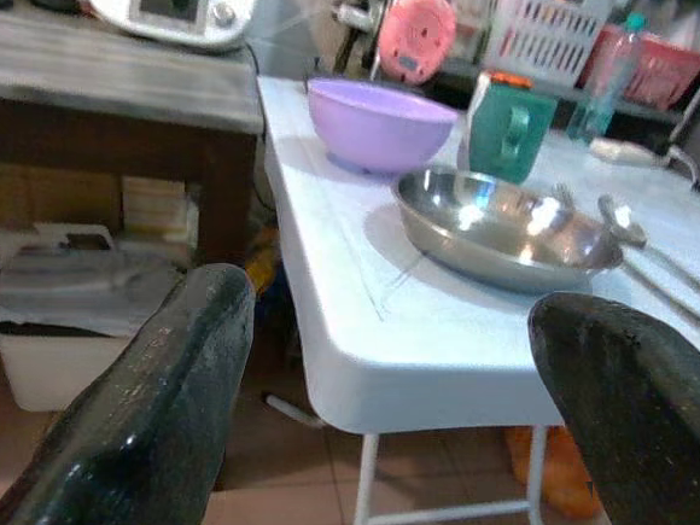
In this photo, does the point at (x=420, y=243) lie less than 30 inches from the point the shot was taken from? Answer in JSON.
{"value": true}
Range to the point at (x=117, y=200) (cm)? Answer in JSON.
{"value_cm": 105.1}
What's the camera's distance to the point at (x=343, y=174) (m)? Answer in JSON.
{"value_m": 0.447}
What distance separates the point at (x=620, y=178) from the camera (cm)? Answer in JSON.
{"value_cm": 72.5}
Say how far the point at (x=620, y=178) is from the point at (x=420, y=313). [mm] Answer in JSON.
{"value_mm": 617}
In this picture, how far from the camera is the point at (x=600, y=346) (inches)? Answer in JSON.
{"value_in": 3.1}
